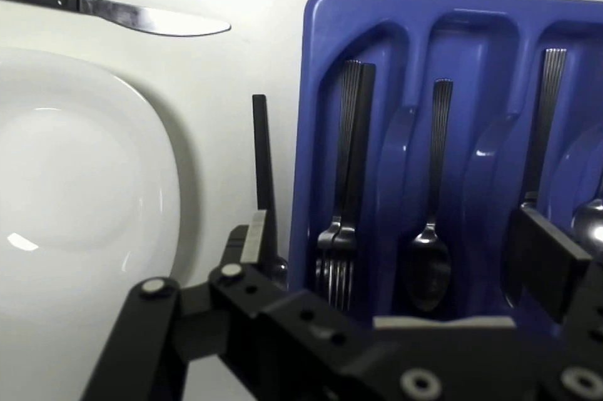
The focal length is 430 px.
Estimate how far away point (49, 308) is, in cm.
36.0
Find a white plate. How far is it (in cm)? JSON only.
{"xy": [45, 175], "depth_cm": 34.3}
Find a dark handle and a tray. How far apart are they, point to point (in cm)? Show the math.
Dark handle: pixel (357, 165), depth ≈ 33.2 cm
Tray: pixel (432, 34), depth ≈ 29.1 cm
Offset in the image plane ≈ 9.9 cm
Depth offset = 33.2 − 29.1 = 4.1 cm
Straight-line distance = √(offset in the image plane² + depth offset²) = √(9.9² + 4.1²) = 10.7 cm
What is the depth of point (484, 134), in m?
0.31
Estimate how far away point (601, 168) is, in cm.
31.9
